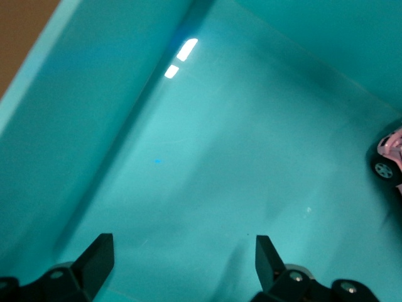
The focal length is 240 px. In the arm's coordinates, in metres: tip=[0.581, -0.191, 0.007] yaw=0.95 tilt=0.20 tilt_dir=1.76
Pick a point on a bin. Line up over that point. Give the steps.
Bin: pixel (207, 151)
Spot straight below the gripper: (184, 234)
Error right in the picture ≈ 0.018 m
Error up in the picture ≈ 0.061 m
Picture right, in the arm's axes = (cos(yaw), sin(yaw)) = (cos(0.95), sin(0.95)) = (0.582, 0.813)
Picture up, in the arm's axes = (-sin(yaw), cos(yaw)) = (-0.813, 0.582)
Move = error right · picture right + error up · picture up = 0.018 · (0.582, 0.813) + 0.061 · (-0.813, 0.582) = (-0.039, 0.050) m
New position = tip + move = (0.581, -0.191) + (-0.039, 0.050) = (0.542, -0.141) m
Distance to move = √((-0.039)² + 0.050²) = 0.063 m
Lined up to begin with (within 0.02 m)? 0.063 ≥ 0.02, so no
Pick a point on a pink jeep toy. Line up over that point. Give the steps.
Pink jeep toy: pixel (390, 156)
Spot straight below the gripper: (184, 234)
Error right in the picture ≈ 0.152 m
Error up in the picture ≈ 0.054 m
Picture right, in the arm's axes = (cos(yaw), sin(yaw)) = (cos(0.95), sin(0.95)) = (0.582, 0.813)
Picture up, in the arm's axes = (-sin(yaw), cos(yaw)) = (-0.813, 0.582)
Move = error right · picture right + error up · picture up = 0.152 · (0.582, 0.813) + 0.054 · (-0.813, 0.582) = (0.045, 0.155) m
New position = tip + move = (0.581, -0.191) + (0.045, 0.155) = (0.626, -0.036) m
Distance to move = √(0.045² + 0.155²) = 0.161 m
Lined up to begin with (within 0.02 m)? 0.161 ≥ 0.02, so no
